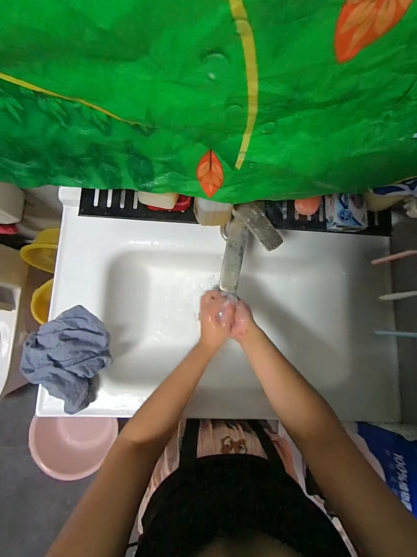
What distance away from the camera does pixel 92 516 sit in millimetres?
296

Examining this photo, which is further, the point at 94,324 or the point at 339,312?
the point at 339,312

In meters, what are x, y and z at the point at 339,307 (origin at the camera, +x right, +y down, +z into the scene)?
(0.347, 0.077, 0.656)

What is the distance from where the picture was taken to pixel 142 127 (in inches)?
7.04

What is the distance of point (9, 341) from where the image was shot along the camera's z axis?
0.893 metres

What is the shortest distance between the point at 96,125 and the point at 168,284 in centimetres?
54.3

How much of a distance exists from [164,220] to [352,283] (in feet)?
1.663

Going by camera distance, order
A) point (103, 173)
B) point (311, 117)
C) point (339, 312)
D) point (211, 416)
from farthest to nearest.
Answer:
point (339, 312) → point (211, 416) → point (103, 173) → point (311, 117)

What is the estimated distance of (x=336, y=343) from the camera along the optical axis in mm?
646

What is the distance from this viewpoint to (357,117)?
0.541 ft

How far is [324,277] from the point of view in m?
0.674

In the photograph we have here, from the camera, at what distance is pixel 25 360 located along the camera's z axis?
498 millimetres

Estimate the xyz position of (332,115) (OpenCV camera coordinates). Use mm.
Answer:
(82, -108, 163)

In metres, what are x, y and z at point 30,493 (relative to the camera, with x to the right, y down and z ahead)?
(-0.788, 0.949, 1.091)

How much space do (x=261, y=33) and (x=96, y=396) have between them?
62.5 centimetres

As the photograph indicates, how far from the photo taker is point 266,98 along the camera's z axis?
0.475ft

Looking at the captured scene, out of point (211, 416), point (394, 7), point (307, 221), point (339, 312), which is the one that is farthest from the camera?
point (339, 312)

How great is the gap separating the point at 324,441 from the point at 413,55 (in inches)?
16.45

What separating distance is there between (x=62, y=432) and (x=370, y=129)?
142.2cm

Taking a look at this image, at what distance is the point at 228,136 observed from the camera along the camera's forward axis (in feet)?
0.606

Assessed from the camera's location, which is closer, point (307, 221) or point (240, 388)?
point (307, 221)

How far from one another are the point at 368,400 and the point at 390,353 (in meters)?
0.121

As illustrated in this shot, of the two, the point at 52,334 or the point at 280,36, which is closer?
the point at 280,36
